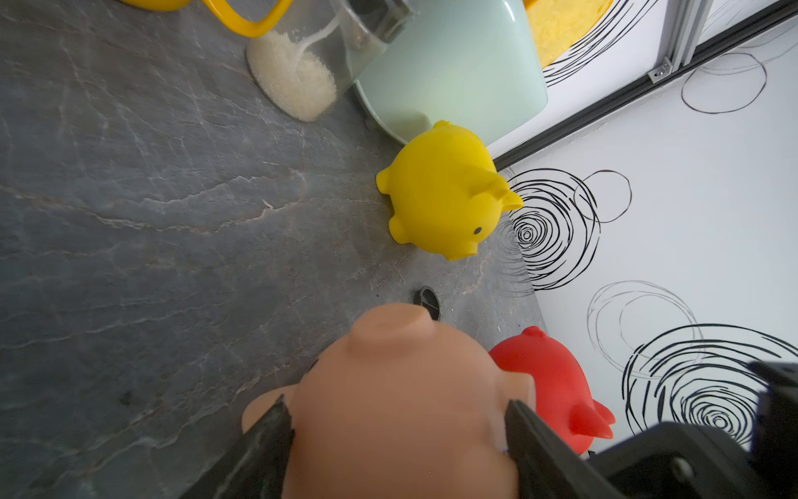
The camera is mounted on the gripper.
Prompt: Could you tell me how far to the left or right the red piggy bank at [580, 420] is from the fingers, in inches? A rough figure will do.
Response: 6 inches to the right

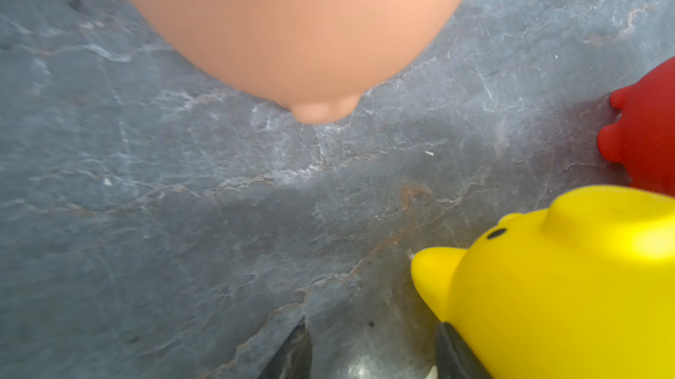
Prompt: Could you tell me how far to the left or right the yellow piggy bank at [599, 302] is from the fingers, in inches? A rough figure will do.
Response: 2 inches to the right

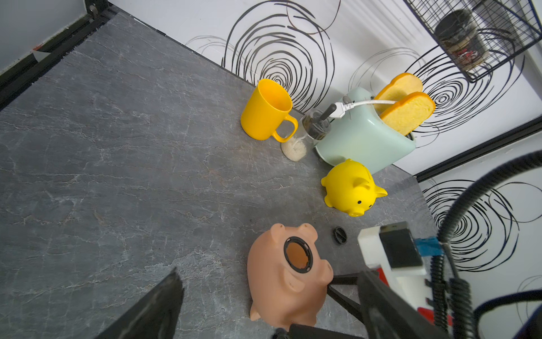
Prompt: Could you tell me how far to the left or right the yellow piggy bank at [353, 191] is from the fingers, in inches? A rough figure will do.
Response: 7 inches to the right

